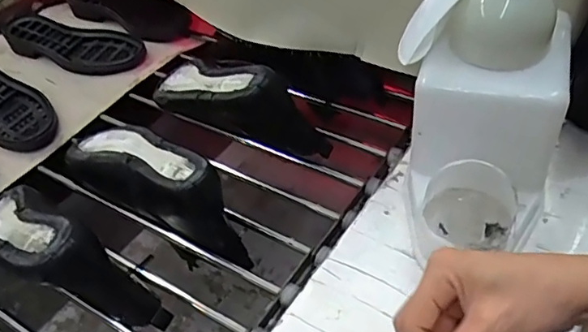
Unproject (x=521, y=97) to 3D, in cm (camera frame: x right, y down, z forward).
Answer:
(19.9, -6.0, 47.4)

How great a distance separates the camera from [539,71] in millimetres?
485

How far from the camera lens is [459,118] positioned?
1.665 feet

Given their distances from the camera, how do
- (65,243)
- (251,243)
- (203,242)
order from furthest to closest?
(251,243), (203,242), (65,243)

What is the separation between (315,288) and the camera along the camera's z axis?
0.540m

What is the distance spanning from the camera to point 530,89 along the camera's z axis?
1.544ft

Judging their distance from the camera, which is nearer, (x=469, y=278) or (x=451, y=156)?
(x=469, y=278)

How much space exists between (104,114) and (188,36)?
23.8 centimetres

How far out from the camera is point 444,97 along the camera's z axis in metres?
0.497

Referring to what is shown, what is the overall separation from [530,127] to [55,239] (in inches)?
17.72

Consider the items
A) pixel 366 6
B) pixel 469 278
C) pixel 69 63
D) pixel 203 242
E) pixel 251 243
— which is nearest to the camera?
pixel 469 278

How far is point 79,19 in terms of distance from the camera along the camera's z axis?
1.051 m

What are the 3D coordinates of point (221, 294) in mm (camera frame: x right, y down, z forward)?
(-102, 180, 765)

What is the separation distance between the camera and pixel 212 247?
647mm

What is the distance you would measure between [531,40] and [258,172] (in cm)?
53.9

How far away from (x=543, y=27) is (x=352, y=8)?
0.288 meters

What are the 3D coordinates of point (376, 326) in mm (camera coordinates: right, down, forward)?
(77, 149, 505)

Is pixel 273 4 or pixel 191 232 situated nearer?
pixel 191 232

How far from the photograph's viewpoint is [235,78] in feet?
2.223

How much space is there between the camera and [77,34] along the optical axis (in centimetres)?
94.9

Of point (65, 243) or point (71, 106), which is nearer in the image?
point (65, 243)
